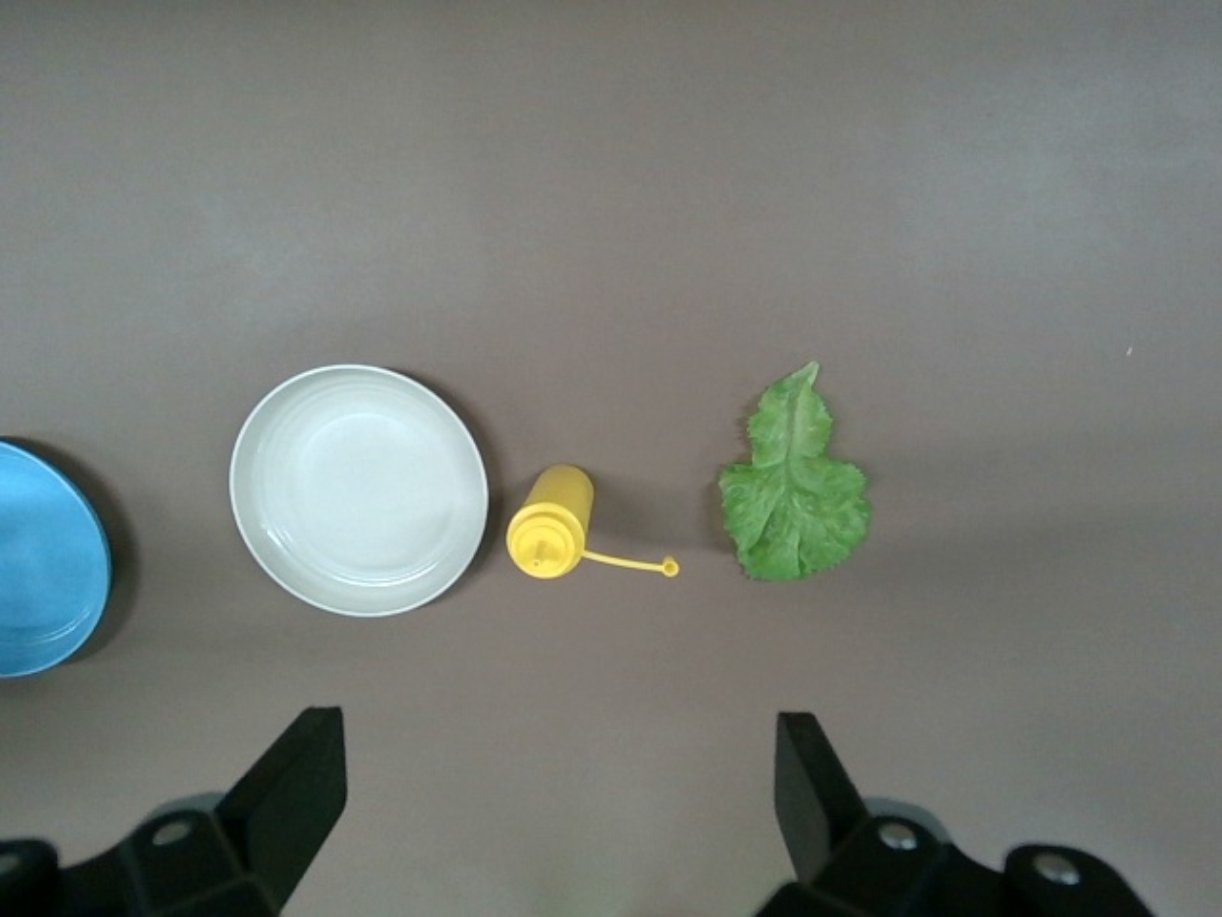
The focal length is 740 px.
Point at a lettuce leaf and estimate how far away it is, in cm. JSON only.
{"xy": [795, 507], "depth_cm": 57.2}
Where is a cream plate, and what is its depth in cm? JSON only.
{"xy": [358, 482], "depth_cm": 58.3}
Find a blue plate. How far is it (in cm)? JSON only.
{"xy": [52, 539], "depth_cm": 57.9}
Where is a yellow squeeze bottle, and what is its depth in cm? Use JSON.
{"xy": [545, 539], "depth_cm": 43.6}
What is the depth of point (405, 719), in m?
0.63
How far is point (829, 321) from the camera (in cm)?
56.1
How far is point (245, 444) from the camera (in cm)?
55.8
